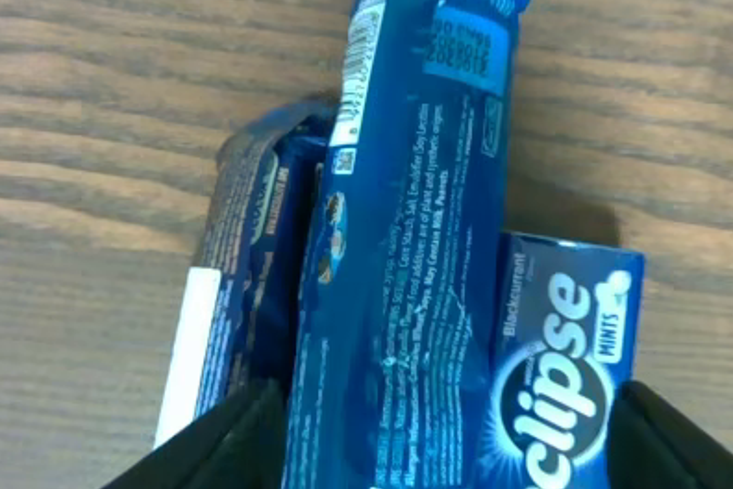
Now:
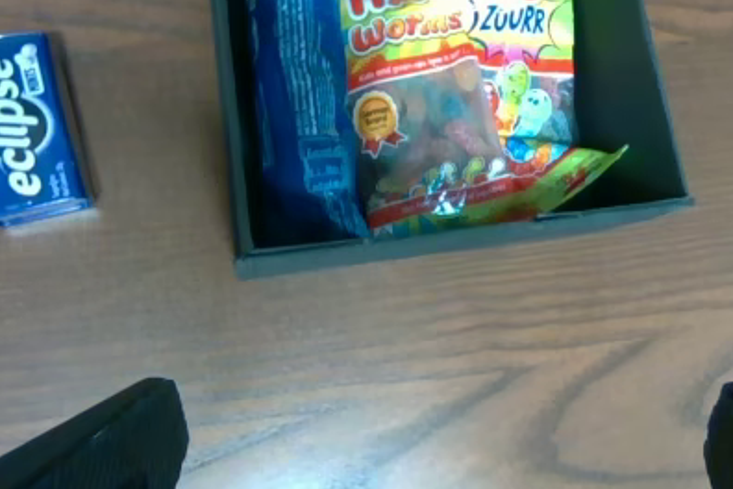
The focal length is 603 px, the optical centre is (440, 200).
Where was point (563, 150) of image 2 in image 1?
out of view
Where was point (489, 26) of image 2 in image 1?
out of view
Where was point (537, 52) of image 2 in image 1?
out of view
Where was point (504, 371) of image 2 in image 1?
out of view
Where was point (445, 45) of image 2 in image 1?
out of view
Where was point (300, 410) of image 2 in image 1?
out of view
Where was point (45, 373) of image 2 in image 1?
out of view
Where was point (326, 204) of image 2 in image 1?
out of view
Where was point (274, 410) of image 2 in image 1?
out of view
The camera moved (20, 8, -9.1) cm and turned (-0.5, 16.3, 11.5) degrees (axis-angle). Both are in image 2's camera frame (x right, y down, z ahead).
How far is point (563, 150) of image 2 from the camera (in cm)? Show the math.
In image 1: out of view, so can't triangulate
Estimated depth ≈ 32.2 cm
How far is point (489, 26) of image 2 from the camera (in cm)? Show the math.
In image 1: out of view, so can't triangulate
Estimated depth ≈ 32.5 cm
